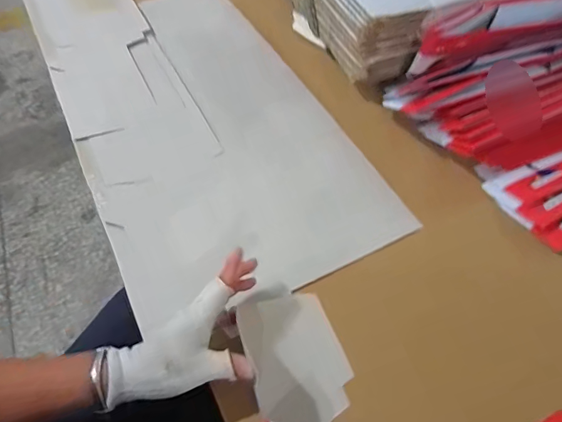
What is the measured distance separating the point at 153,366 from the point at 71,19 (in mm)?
734

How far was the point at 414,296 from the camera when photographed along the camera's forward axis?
51.4cm

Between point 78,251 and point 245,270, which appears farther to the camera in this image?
point 78,251

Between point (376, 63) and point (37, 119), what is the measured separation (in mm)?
1624

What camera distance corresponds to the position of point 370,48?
24.73 inches

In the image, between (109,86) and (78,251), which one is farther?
(78,251)

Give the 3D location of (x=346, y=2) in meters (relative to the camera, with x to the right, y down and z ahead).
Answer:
(0.103, -0.324, 0.653)

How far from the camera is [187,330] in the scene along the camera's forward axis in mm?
401

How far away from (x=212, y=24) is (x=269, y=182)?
0.431 m

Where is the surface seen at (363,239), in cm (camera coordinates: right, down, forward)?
(11.0, 3.8, 55.1)

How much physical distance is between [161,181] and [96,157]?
0.108 m

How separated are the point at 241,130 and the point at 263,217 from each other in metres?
0.184

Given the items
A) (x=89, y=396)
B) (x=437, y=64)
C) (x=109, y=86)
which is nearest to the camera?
(x=89, y=396)

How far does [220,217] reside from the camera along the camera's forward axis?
1.863 ft

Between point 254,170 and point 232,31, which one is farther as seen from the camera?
point 232,31

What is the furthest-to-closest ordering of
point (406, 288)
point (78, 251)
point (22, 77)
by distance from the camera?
point (22, 77) → point (78, 251) → point (406, 288)

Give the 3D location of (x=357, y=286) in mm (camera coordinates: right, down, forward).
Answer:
(95, 93, 515)

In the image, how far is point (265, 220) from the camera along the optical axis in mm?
562

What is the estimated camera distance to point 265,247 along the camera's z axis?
21.17 inches

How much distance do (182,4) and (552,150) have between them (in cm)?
75.4

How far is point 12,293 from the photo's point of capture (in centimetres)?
131.2

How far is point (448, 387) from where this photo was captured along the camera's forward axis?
446 mm

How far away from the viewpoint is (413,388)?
444mm
